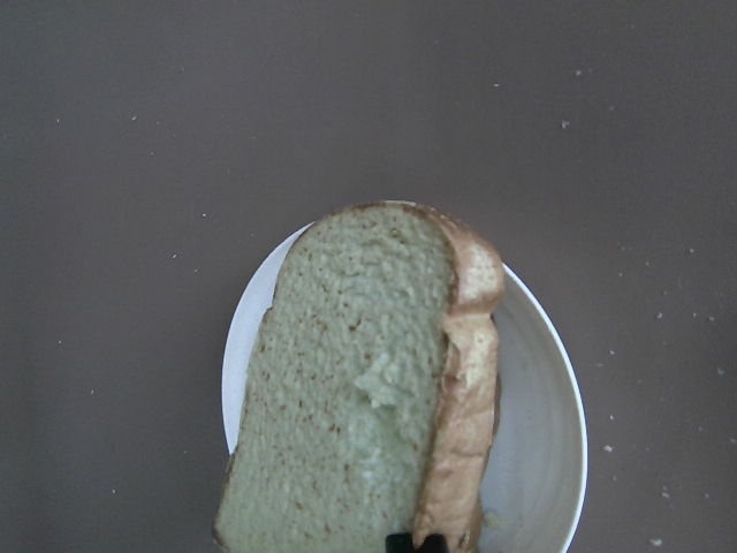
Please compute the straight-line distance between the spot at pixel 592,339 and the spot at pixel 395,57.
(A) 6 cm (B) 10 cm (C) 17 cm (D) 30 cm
C
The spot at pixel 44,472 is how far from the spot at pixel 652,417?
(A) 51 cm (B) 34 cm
A
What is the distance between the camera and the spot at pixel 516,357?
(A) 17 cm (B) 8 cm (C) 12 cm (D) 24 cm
D
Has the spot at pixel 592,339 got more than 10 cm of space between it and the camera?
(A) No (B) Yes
B
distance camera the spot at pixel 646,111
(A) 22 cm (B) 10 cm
A
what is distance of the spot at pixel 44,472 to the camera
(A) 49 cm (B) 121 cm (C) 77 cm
A
